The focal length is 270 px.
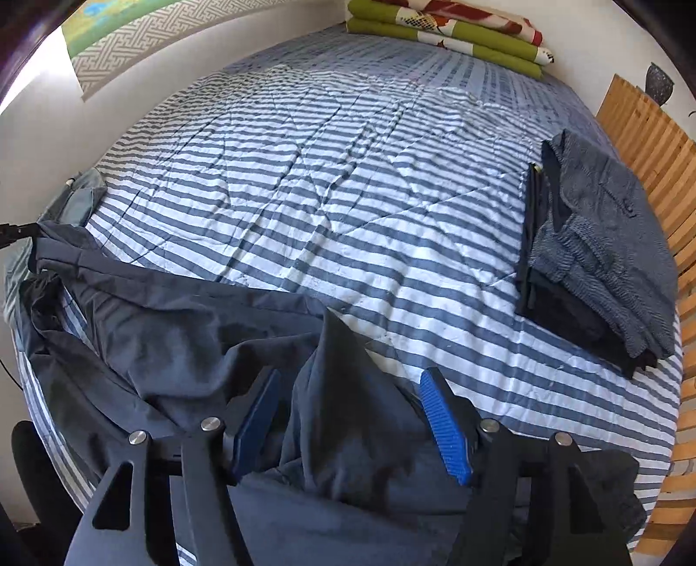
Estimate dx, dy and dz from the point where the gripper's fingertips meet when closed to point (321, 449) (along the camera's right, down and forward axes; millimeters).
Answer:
(-17, 52, 13)

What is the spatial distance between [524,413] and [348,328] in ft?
0.482

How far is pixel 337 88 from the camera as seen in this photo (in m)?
0.347

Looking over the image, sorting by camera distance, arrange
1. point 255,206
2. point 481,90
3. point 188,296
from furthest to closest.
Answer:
point 481,90 > point 255,206 > point 188,296

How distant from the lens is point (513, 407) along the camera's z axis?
15.8 centimetres

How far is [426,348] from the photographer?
17.8cm

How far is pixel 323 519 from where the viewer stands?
12.1 cm

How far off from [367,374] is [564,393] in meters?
0.166

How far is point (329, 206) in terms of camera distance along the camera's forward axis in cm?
23.3

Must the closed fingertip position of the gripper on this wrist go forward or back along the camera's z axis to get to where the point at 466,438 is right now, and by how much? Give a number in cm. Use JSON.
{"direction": "back", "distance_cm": 7.2}

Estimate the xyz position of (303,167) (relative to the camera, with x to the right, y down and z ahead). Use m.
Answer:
(-0.047, -0.141, 0.258)

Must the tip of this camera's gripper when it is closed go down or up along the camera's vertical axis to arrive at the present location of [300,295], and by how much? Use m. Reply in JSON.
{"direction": "up", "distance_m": 0.040}

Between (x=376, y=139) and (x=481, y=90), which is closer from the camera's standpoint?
(x=376, y=139)

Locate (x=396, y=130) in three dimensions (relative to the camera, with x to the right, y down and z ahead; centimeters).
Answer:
(5.9, -21.0, 28.3)

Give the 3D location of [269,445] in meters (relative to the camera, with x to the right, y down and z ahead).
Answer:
(-0.050, 0.093, 0.150)

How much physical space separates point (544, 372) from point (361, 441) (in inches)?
5.86

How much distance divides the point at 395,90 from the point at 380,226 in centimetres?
31.3

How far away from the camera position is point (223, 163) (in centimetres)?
27.8

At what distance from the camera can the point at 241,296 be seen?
0.641 feet

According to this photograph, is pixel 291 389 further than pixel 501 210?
No

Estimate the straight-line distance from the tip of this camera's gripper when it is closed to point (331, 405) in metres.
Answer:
0.037

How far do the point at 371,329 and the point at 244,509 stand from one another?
153 mm

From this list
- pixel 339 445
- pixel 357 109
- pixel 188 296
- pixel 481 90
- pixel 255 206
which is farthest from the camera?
pixel 481 90

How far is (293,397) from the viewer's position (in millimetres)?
159

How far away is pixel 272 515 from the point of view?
12.2 cm

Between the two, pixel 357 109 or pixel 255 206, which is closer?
pixel 255 206

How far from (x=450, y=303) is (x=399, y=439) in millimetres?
103
